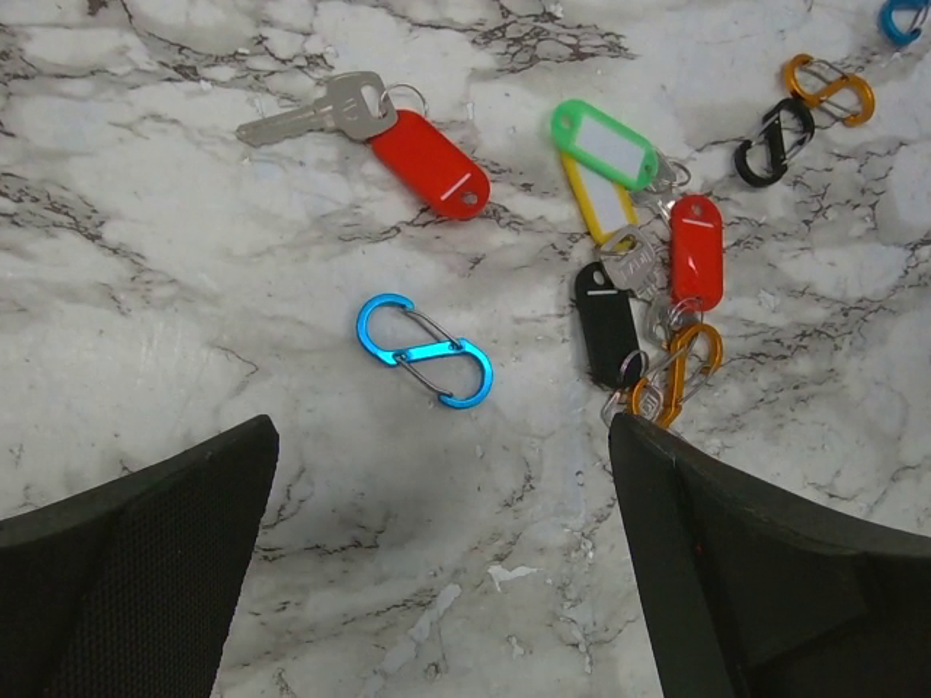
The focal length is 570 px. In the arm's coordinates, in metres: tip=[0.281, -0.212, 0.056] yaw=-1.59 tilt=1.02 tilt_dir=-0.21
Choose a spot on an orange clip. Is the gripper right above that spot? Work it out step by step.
Orange clip: pixel (803, 61)
Where the gripper would land: (409, 426)
Offset right in the picture ≈ 0.178 m
Offset up in the picture ≈ 0.161 m
Picture right, in the arm's axes = (cos(yaw), sin(yaw)) = (cos(-1.59), sin(-1.59)) = (-0.019, -1.000)
Picture up, in the arm's axes = (-sin(yaw), cos(yaw)) = (1.000, -0.019)
Move = offset right × picture right + offset up × picture up = 0.178 × (-0.019, -1.000) + 0.161 × (1.000, -0.019) = (0.158, -0.181) m
Target = tip + move = (0.281, -0.212) + (0.158, -0.181) = (0.439, -0.393) m
Distance to move = √(0.158² + (-0.181)²) = 0.240 m
Lined up (within 0.02 m)? 0.240 ≥ 0.02, so no
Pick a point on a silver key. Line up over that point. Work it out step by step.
Silver key: pixel (341, 109)
Where the gripper would land: (409, 426)
Offset right in the picture ≈ -0.025 m
Offset up in the picture ≈ 0.108 m
Picture right, in the arm's axes = (cos(yaw), sin(yaw)) = (cos(-1.59), sin(-1.59)) = (-0.019, -1.000)
Picture up, in the arm's axes = (-sin(yaw), cos(yaw)) = (1.000, -0.019)
Move = offset right × picture right + offset up × picture up = -0.025 × (-0.019, -1.000) + 0.108 × (1.000, -0.019) = (0.108, 0.023) m
Target = tip + move = (0.281, -0.212) + (0.108, 0.023) = (0.389, -0.189) m
Distance to move = √(0.108² + 0.023²) = 0.110 m
Already lined up (within 0.02 m)? 0.110 ≥ 0.02, so no
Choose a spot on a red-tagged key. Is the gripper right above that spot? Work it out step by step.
Red-tagged key: pixel (412, 149)
Where the gripper would land: (409, 426)
Offset right in the picture ≈ -0.001 m
Offset up in the picture ≈ 0.094 m
Picture right, in the arm's axes = (cos(yaw), sin(yaw)) = (cos(-1.59), sin(-1.59)) = (-0.019, -1.000)
Picture up, in the arm's axes = (-sin(yaw), cos(yaw)) = (1.000, -0.019)
Move = offset right × picture right + offset up × picture up = -0.001 × (-0.019, -1.000) + 0.094 × (1.000, -0.019) = (0.094, -0.001) m
Target = tip + move = (0.281, -0.212) + (0.094, -0.001) = (0.375, -0.213) m
Distance to move = √(0.094² + (-0.001)²) = 0.094 m
Lined up (within 0.02 m)? 0.094 ≥ 0.02, so no
